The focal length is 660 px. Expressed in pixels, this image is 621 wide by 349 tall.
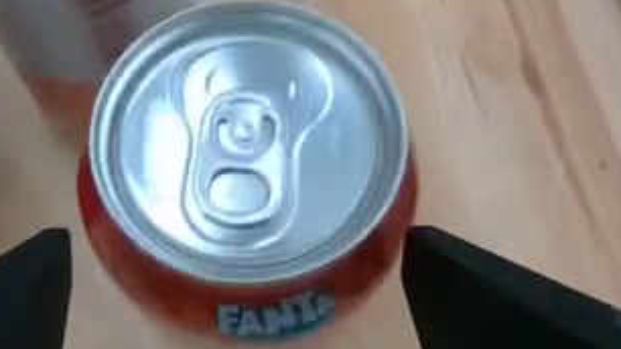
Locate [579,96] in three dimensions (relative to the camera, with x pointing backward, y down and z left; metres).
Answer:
(-0.301, -0.034, -0.111)

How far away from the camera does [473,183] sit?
28.4 cm

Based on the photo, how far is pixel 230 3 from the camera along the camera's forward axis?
0.116m

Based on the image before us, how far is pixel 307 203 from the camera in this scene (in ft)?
0.345

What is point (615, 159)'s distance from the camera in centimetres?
29.0

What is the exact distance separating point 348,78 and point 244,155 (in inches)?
0.86

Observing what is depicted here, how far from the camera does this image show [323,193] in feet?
0.347

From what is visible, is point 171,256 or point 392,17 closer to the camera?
point 171,256

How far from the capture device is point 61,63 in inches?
6.75

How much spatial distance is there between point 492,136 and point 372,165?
0.196 m

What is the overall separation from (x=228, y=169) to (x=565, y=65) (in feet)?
0.783

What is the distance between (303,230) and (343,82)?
0.086 feet

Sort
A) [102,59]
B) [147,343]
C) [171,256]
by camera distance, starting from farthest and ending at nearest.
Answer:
[147,343], [102,59], [171,256]

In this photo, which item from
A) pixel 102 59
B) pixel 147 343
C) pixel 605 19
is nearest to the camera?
pixel 102 59

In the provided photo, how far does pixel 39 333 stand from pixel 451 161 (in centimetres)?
22.4

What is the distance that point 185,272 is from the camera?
101 mm

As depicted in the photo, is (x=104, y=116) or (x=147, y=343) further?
(x=147, y=343)

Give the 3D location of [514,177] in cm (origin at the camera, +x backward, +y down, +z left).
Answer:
(-28.6, 0.1, -8.0)

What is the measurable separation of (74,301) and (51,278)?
135 millimetres

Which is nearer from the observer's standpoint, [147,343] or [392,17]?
[147,343]

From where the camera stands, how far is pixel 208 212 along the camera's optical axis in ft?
0.339

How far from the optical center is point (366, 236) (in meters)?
0.105

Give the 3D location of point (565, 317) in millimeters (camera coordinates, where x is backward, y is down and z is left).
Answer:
(-79, 15, -27)
